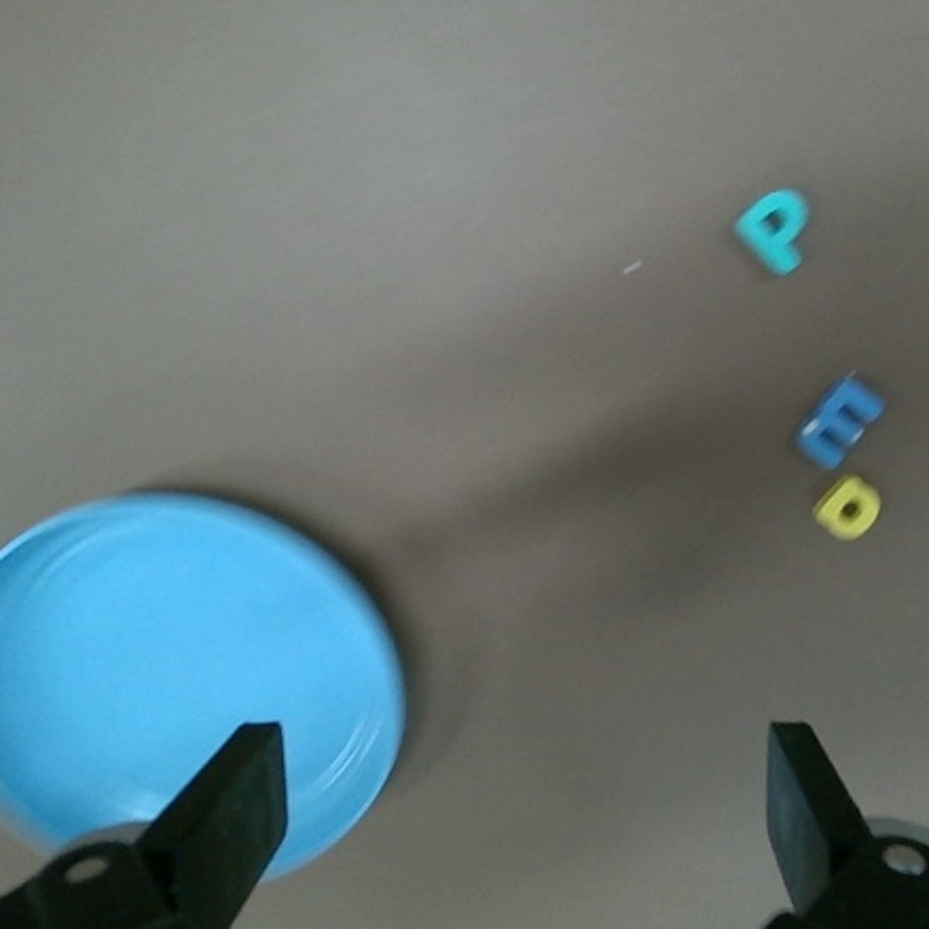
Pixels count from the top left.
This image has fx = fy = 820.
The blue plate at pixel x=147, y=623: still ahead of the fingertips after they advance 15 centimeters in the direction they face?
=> Yes.
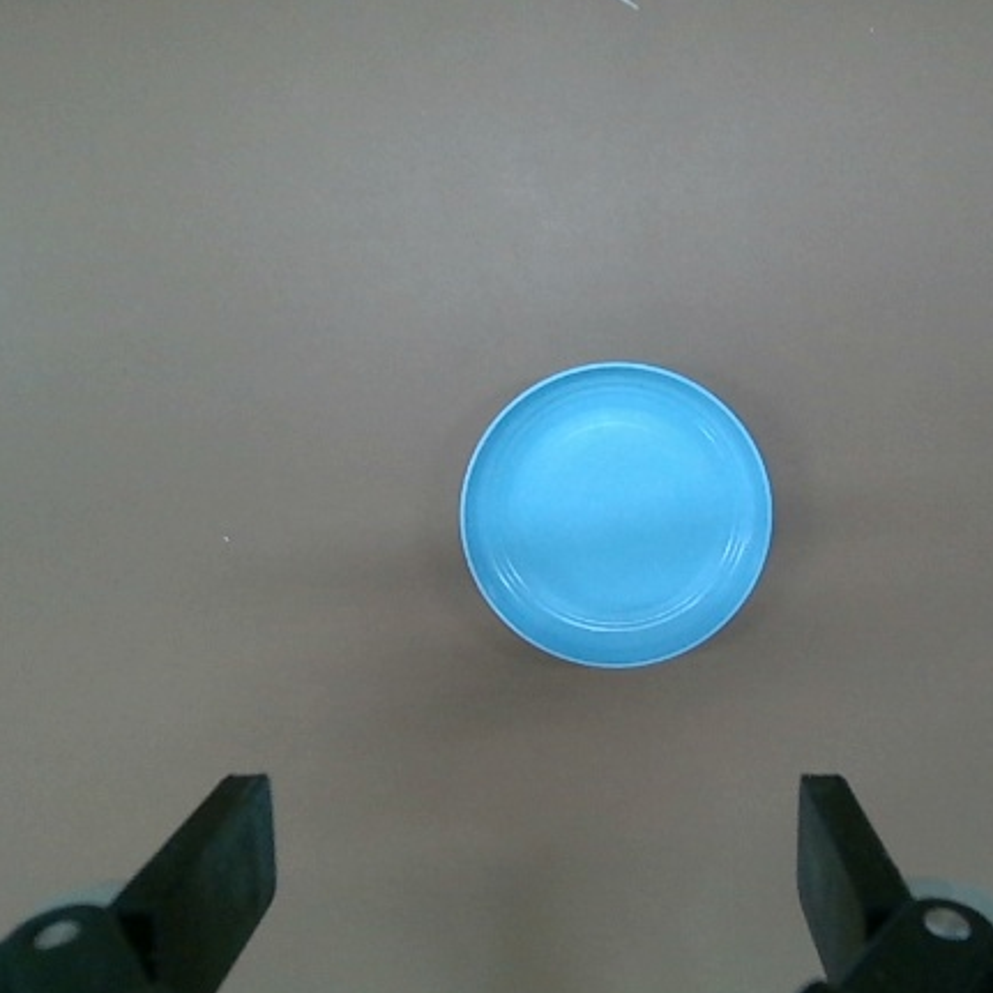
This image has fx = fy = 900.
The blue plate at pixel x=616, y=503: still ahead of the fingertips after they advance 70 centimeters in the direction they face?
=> No.
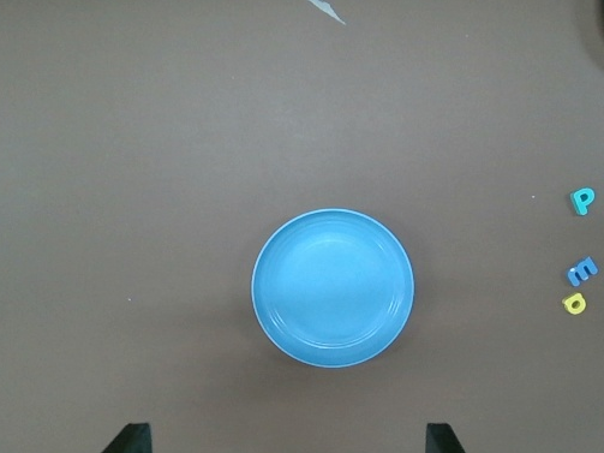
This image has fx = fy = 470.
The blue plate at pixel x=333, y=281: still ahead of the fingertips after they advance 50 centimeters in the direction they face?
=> No.
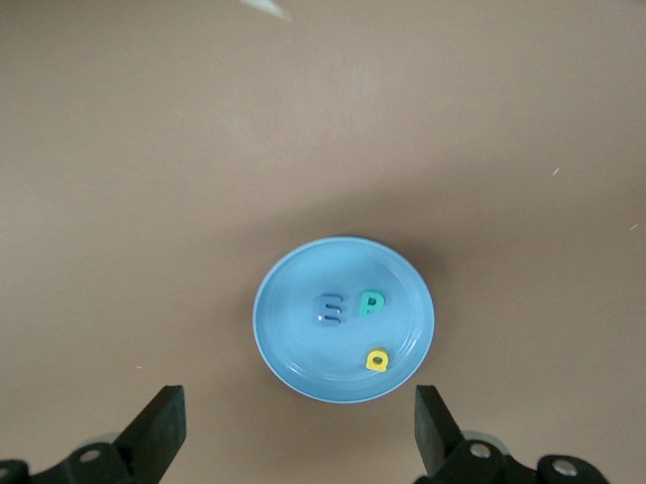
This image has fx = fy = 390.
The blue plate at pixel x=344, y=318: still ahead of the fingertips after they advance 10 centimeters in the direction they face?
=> Yes.
